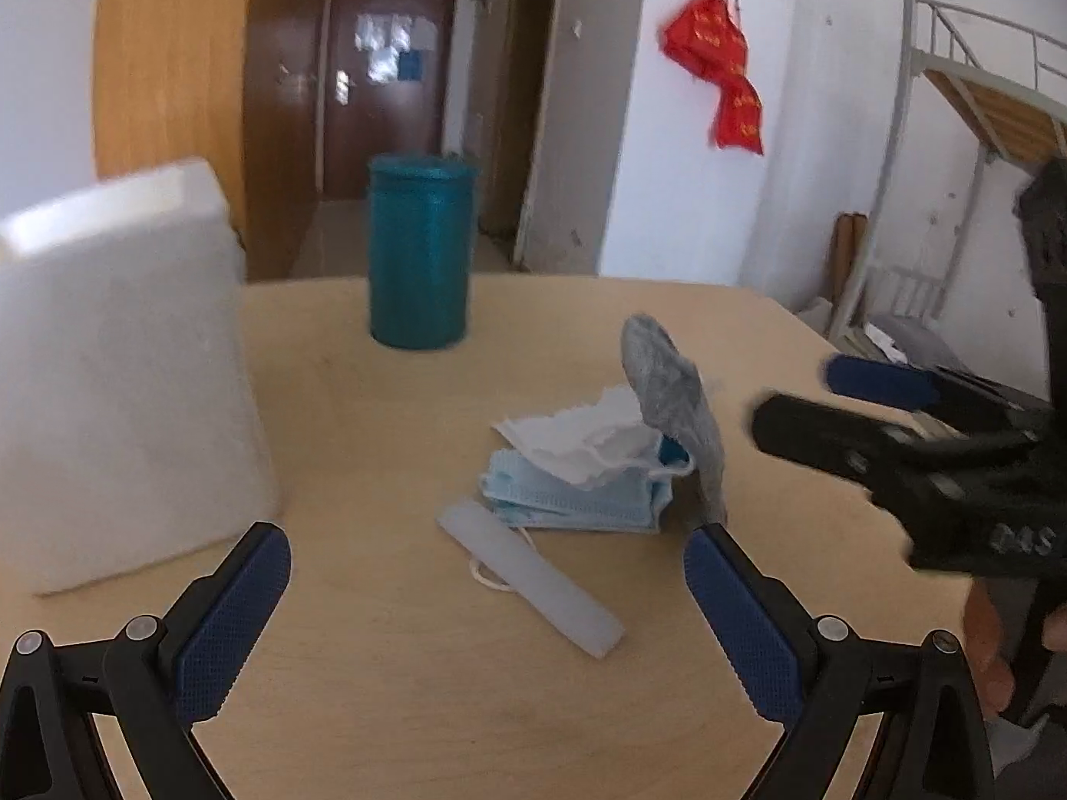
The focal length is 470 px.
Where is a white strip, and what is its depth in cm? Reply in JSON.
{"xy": [472, 525], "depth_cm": 23.2}
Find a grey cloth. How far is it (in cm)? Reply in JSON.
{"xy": [668, 386], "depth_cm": 15.5}
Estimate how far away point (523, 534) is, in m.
0.233
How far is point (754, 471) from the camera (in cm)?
28.8
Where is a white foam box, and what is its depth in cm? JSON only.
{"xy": [135, 404], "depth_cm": 14.4}
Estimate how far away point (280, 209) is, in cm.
197.8
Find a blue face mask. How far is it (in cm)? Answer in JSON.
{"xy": [527, 497], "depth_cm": 24.0}
